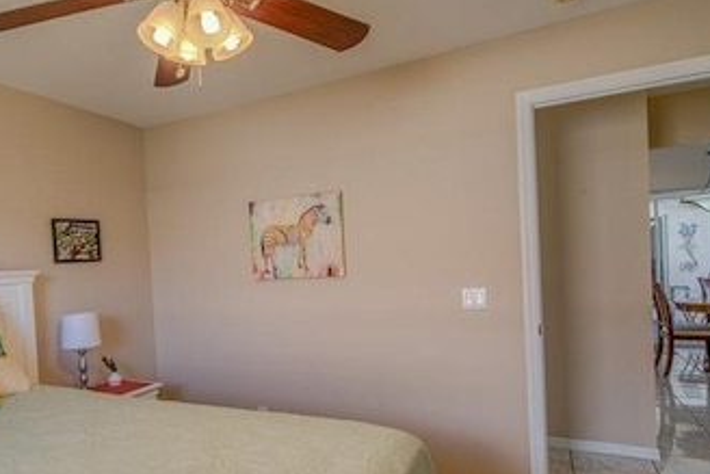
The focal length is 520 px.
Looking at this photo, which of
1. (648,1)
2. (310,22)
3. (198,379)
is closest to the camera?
(310,22)

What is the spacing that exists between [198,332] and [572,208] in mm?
2688

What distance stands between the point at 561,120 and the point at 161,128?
9.02 feet

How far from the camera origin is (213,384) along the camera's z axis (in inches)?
136

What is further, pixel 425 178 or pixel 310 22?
pixel 425 178

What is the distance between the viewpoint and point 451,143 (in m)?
3.01

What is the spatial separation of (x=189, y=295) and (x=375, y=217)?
1.43m

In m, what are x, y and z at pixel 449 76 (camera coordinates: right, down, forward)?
(0.42, -0.83, 3.02)

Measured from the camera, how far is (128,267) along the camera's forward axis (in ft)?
11.2

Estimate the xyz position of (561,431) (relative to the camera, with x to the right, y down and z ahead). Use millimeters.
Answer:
(1341, 1377, 3972)

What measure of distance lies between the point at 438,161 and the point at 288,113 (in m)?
0.97

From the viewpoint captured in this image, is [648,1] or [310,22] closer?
[310,22]

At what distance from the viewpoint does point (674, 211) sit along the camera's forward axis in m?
10.2

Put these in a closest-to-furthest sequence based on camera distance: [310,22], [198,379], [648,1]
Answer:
[310,22] < [648,1] < [198,379]

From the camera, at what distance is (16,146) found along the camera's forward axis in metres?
2.61

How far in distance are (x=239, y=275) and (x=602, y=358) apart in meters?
2.47

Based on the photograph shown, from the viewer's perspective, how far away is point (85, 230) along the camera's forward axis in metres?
3.03

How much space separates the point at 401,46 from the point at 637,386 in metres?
2.65

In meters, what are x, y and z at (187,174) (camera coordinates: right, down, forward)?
(-1.22, -0.45, 3.53)

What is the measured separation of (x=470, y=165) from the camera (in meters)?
2.97

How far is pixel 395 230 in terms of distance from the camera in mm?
3088

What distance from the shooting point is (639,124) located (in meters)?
3.90

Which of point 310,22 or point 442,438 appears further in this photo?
point 442,438
